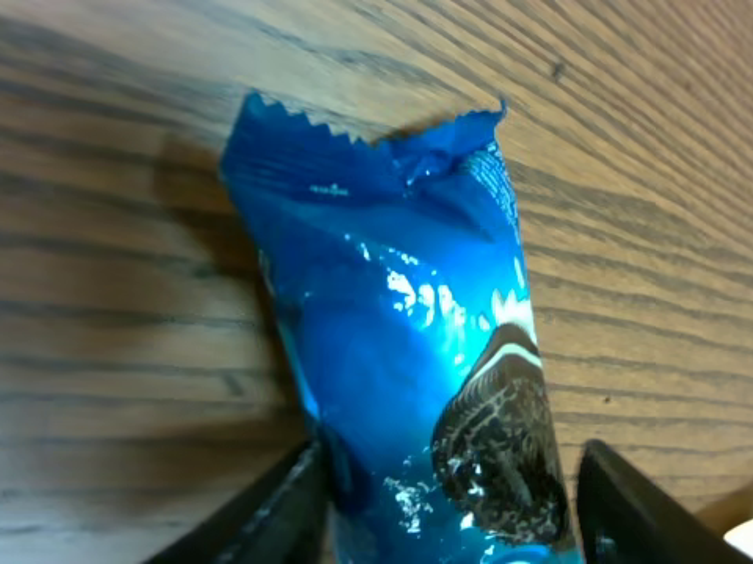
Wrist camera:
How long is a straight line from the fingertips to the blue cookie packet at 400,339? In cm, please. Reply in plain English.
The blue cookie packet at 400,339 sits 3.3 centimeters from the gripper's fingertips.
